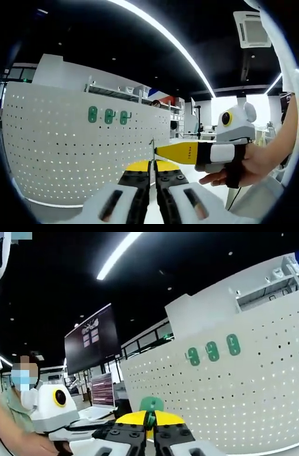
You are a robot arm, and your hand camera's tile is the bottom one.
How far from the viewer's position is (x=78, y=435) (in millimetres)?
89

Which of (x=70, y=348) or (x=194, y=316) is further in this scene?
(x=194, y=316)

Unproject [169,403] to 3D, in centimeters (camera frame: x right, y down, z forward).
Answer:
(6.1, 17.9, 34.0)

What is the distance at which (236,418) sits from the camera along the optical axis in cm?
19.5

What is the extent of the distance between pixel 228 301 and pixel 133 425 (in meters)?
2.874

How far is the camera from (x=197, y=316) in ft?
8.660

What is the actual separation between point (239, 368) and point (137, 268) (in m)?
2.301

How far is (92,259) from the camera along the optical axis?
1.467 metres

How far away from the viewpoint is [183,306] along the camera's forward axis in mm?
2880

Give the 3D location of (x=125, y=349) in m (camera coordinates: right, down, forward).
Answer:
(-1.024, 0.220, 5.236)

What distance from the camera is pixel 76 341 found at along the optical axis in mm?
839

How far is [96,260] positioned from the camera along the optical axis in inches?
60.21

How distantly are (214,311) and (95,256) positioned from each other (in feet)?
8.333

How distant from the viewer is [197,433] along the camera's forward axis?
0.267 m

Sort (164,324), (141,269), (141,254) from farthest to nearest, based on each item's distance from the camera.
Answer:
(164,324) → (141,269) → (141,254)

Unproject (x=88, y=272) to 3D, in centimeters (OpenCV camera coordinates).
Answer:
(-103.2, -126.3, 168.3)

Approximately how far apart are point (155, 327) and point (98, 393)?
3.507m

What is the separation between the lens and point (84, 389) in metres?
3.981

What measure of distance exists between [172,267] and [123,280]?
980 mm

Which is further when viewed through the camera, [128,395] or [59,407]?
[128,395]

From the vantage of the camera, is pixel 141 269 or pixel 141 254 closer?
pixel 141 254

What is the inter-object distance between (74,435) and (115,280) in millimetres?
2499

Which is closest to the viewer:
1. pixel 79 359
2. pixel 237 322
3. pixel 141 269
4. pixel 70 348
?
pixel 237 322
